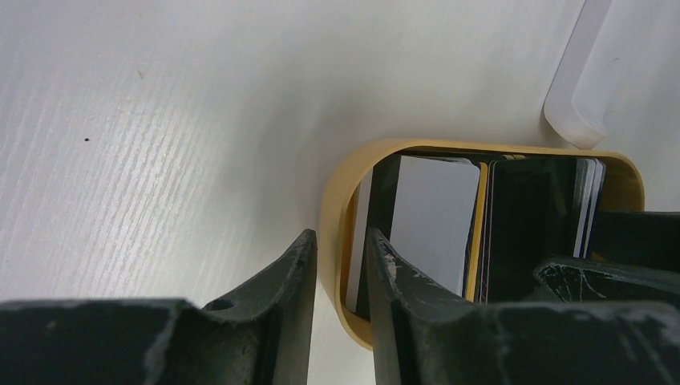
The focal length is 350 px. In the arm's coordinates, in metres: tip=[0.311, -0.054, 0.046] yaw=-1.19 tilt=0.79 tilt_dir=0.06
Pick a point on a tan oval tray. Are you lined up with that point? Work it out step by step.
Tan oval tray: pixel (621, 190)
Where the gripper would land if lowered straight down: (338, 234)
Offset right in the picture ~ 0.179 m
Offset up in the picture ~ 0.011 m
Picture right, in the arm's axes = (cos(yaw), sin(yaw)) = (cos(-1.19), sin(-1.19)) = (0.372, -0.928)
Picture up, in the arm's axes = (-sin(yaw), cos(yaw)) = (0.928, 0.372)
Move = offset right * picture right + offset up * picture up = 0.179 * (0.372, -0.928) + 0.011 * (0.928, 0.372) = (0.077, -0.162) m
Goal = tip + move = (0.311, -0.054) + (0.077, -0.162) = (0.388, -0.216) m
Distance to move = sqrt(0.077**2 + (-0.162)**2) = 0.179 m
Lined up (within 0.02 m)? 0.179 >= 0.02, so no
